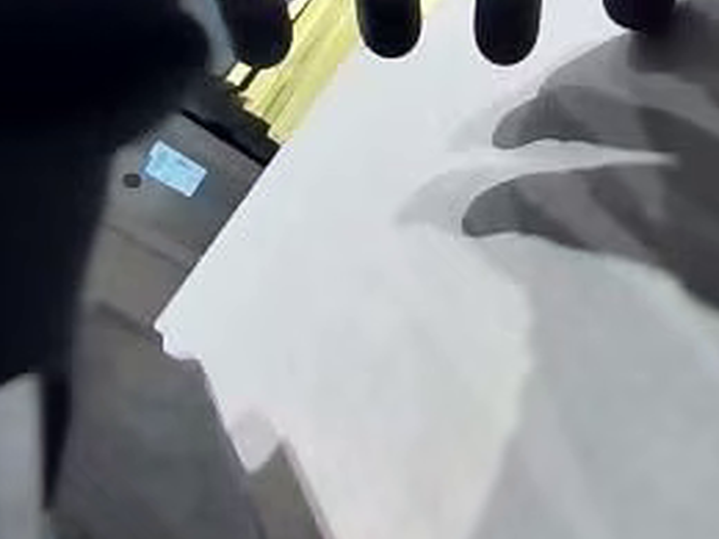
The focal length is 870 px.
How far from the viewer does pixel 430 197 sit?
0.20 m

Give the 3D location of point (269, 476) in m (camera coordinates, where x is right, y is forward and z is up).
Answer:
(-0.019, 0.192, -0.044)

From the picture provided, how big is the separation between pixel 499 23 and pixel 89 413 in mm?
103

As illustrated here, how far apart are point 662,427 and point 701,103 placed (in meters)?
0.06

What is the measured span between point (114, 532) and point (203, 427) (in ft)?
0.14

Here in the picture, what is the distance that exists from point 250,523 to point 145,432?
2.5 centimetres

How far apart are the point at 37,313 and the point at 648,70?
0.13m

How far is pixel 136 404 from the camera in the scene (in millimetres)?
170

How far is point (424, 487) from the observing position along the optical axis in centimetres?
15.0

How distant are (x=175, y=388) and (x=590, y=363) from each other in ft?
0.29

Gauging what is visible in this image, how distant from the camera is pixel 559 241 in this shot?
0.509 feet

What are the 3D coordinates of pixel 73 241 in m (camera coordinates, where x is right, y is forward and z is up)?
(-0.022, 0.067, 0.002)

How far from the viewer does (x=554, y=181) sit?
0.546 ft

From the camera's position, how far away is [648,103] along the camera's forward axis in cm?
15.5

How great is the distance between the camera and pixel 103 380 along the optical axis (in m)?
0.17

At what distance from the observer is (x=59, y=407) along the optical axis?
7.8 cm

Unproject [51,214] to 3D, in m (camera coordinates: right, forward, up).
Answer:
(-0.022, 0.063, 0.004)

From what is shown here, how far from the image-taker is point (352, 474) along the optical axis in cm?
16.9
